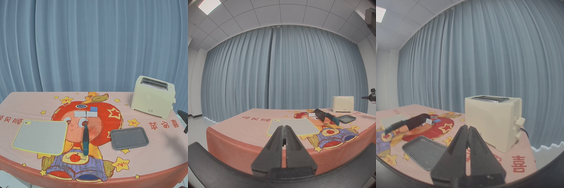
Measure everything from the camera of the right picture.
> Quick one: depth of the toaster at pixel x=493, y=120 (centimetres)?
21.5
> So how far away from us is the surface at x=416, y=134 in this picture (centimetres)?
27.4
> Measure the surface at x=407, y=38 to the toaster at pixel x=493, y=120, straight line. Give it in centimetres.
357.8
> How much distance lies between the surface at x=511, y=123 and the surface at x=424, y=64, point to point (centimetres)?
184.9
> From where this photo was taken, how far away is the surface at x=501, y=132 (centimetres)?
19.7
